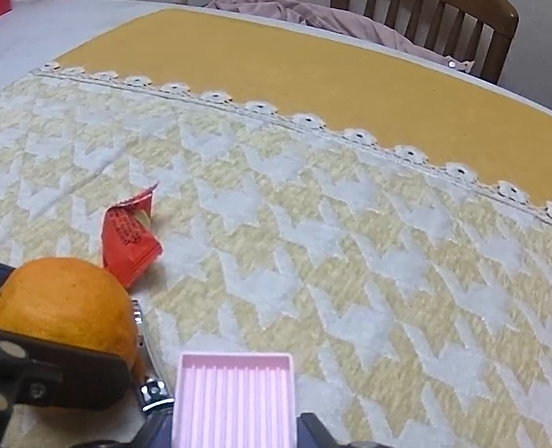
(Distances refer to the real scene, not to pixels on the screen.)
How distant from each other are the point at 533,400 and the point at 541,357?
1.00 inches

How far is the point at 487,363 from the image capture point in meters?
0.192

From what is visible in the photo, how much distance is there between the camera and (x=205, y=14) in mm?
499

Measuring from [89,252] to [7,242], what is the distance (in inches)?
1.92

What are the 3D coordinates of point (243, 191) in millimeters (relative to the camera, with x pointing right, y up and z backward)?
(-17, 18, -265)

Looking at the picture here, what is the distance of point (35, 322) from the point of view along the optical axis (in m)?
0.132

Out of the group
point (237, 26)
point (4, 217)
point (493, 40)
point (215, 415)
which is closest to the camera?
point (215, 415)

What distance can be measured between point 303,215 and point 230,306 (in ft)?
0.233

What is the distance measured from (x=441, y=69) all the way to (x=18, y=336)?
43.4 centimetres

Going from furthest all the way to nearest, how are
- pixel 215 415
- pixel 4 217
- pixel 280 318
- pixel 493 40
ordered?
pixel 493 40
pixel 4 217
pixel 280 318
pixel 215 415

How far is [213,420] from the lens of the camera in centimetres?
15.8

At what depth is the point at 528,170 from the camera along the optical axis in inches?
12.41

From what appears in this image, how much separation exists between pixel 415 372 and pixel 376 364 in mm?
17

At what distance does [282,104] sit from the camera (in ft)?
1.130

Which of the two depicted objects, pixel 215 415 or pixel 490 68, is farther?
pixel 490 68

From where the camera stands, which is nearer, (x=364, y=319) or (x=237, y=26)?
(x=364, y=319)

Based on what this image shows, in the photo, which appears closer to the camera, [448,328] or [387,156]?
[448,328]

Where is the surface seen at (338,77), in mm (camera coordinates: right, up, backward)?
(53, 123, -389)

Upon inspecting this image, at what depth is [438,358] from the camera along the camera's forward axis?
0.633ft

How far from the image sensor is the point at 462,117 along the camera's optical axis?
1.182 ft

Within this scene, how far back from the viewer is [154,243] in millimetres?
199

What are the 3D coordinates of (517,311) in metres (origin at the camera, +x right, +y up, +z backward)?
(0.120, -0.038, -0.217)

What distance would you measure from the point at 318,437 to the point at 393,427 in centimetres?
7.0
